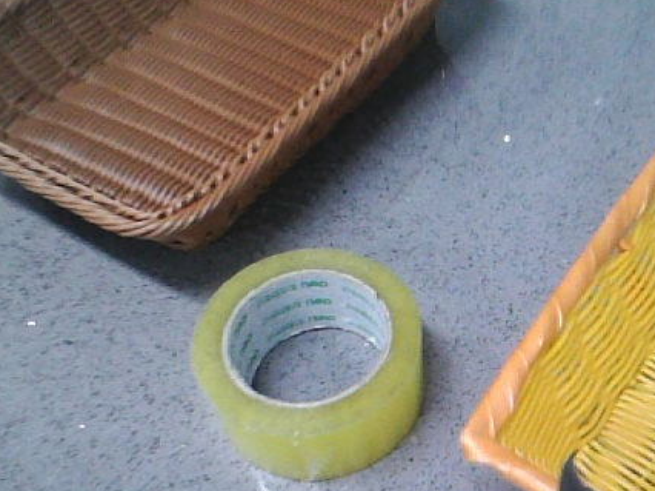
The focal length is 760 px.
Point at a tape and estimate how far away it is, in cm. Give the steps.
Pixel: (297, 291)
Opposite edges: (307, 250), (307, 479)
Apparent size = 479 − 250 = 229 px
True size ≈ 11.6 cm
Distance from the camera = focal length × true size / apparent size = 760 × 11.6 / 229 = 38.5 cm
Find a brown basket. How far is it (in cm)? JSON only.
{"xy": [146, 110], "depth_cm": 51.2}
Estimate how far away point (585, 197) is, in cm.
47.0
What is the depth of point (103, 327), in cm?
42.7
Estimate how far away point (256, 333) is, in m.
0.40
